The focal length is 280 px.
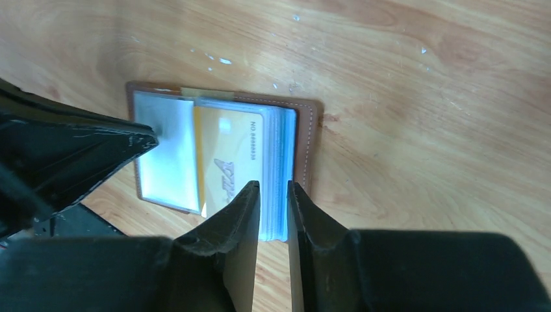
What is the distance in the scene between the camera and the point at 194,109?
18.9 cm

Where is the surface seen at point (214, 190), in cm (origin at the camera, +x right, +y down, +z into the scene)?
(-4.2, 2.6, 20.2)

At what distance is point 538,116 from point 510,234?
6.3 cm

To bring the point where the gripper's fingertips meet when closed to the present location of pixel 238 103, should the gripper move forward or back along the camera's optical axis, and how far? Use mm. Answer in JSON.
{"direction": "forward", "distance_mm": 26}

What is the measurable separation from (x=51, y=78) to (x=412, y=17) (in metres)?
0.305

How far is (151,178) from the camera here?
0.762 ft

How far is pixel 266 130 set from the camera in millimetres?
171

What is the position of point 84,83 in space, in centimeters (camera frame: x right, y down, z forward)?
(-16.7, -6.3, 24.4)

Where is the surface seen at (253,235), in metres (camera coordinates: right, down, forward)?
(-0.008, 0.033, 0.114)

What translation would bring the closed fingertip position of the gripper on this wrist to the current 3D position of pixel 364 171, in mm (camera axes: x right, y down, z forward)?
(61, -8, 18)

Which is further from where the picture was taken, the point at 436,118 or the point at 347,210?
the point at 347,210

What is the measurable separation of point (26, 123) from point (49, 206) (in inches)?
2.07

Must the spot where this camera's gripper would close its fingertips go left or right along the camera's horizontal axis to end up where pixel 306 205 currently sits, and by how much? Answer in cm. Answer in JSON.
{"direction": "right", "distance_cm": 1.8}

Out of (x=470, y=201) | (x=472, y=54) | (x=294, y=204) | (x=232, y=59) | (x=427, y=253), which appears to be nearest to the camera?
(x=427, y=253)

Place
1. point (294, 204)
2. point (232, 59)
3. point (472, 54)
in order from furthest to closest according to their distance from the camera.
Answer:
point (232, 59) → point (472, 54) → point (294, 204)

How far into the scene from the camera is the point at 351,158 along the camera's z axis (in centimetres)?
16.8

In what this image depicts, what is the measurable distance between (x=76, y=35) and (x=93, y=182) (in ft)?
0.427

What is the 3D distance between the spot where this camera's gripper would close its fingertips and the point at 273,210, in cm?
4.4

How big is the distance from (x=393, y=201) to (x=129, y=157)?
18.3 centimetres

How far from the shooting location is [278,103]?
17.5 centimetres

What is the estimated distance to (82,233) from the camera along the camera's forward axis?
321 mm

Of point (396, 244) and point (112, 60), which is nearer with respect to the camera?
point (396, 244)

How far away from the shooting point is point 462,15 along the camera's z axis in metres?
0.126

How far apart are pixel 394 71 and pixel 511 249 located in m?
0.128

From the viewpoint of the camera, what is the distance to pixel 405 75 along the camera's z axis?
142mm

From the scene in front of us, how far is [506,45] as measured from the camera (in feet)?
0.403

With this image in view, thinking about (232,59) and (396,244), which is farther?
(232,59)
